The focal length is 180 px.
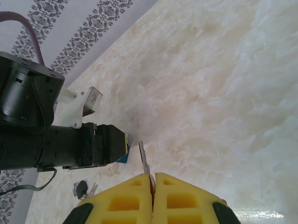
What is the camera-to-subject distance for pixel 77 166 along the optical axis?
26.9 centimetres

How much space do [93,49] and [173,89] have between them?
1.514 feet

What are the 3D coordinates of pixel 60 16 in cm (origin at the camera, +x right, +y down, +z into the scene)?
(-27.3, -30.2, 56.0)

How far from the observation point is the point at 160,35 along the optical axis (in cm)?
42.3

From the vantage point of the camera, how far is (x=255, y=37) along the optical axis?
0.816 ft

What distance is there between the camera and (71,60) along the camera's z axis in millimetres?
721

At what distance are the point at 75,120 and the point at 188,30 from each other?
0.27m

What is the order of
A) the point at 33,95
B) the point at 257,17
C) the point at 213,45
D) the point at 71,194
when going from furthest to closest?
the point at 71,194 > the point at 213,45 > the point at 257,17 > the point at 33,95

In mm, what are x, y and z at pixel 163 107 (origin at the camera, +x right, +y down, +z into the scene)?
(26, -11, 333)

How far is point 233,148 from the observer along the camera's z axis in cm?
22.0

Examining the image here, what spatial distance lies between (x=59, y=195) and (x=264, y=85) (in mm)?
566

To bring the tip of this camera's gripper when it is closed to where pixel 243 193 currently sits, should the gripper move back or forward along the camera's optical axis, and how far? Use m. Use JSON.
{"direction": "forward", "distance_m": 0.103}

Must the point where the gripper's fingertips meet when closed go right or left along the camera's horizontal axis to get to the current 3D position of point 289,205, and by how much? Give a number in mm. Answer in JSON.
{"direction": "right", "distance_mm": 128}

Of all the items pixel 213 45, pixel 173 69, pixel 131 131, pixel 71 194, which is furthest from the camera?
pixel 71 194

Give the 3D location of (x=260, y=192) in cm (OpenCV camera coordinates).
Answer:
(11.4, 8.0, 18.6)

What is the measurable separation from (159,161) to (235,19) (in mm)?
253

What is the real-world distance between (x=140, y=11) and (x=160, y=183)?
0.56 m

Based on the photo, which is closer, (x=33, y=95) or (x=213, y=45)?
(x=33, y=95)

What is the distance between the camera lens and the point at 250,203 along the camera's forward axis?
0.19 m

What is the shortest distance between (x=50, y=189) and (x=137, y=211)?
0.64 metres

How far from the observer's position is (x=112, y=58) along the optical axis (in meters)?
0.58

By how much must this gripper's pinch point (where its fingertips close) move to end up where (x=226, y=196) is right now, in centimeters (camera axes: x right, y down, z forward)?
(8.7, 5.8, 11.4)

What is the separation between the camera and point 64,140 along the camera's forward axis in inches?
9.53

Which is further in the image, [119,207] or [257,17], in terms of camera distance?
[257,17]

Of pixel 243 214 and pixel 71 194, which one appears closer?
pixel 243 214

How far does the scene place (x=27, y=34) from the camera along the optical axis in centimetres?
61.7

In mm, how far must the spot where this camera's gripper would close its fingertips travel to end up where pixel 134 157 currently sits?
254
